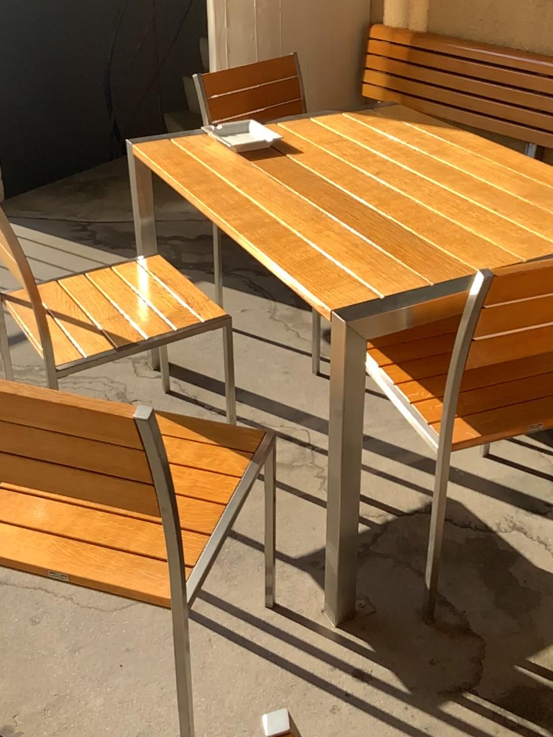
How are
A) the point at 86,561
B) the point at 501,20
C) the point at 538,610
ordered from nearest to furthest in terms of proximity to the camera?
the point at 86,561, the point at 538,610, the point at 501,20

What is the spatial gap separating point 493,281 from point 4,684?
122 cm

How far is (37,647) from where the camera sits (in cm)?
185

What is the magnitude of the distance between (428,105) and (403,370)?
1925mm

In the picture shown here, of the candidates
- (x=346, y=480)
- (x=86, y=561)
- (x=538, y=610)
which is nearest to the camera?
(x=86, y=561)

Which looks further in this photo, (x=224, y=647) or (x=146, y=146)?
(x=146, y=146)

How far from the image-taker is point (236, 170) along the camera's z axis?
85.6 inches

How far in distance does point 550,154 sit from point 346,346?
163cm

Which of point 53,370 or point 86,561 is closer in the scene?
point 86,561

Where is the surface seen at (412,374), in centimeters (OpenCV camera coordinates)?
(30, 1, 195)

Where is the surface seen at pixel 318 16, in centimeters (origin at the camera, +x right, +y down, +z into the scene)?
(17, -147, 355)

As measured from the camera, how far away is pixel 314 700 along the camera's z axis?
1.74 metres

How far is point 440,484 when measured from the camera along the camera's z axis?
1.75m

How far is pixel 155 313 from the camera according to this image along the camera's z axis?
2.11 metres

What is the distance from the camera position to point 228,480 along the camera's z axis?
1.62 metres

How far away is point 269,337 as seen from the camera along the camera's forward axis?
2.98 metres

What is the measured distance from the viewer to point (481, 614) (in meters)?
1.92

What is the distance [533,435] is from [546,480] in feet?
0.68

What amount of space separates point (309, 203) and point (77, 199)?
2.44 meters

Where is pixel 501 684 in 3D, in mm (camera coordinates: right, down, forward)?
(447, 624, 1769)

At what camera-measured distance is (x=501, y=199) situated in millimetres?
1999

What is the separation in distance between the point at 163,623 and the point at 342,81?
261cm

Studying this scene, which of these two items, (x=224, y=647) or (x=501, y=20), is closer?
(x=224, y=647)
